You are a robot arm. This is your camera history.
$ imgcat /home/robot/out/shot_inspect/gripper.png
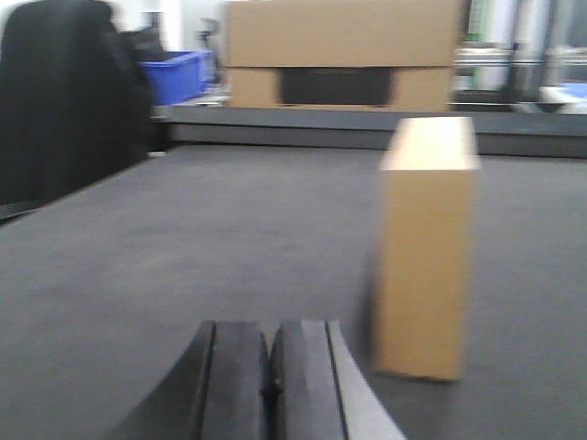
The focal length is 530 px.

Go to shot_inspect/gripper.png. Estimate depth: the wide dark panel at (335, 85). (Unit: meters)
Measured from the camera, the wide dark panel at (335, 85) is 1.115 m away.
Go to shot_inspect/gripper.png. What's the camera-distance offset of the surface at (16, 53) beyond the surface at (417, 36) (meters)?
The surface at (16, 53) sits deeper in the scene than the surface at (417, 36), by 0.265 m.
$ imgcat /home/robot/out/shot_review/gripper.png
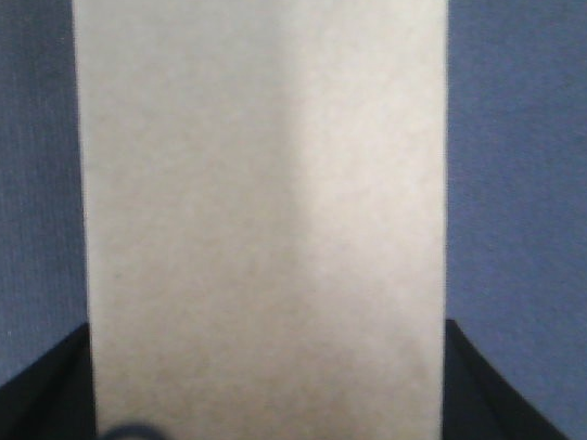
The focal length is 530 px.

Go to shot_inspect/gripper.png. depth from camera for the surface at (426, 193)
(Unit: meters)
The estimated depth of the surface at (426, 193) from the camera is 0.342 m.
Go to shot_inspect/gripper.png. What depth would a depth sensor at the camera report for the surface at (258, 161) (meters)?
The depth at the surface at (258, 161) is 1.021 m.
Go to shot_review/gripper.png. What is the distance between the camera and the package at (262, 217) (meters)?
The z-distance from the camera to the package at (262, 217) is 0.075 m.
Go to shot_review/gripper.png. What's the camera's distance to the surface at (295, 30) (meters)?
Relative to the camera, the surface at (295, 30) sits at a depth of 0.073 m.
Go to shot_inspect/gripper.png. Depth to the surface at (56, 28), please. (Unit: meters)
The distance from the camera to the surface at (56, 28) is 1.250 m.
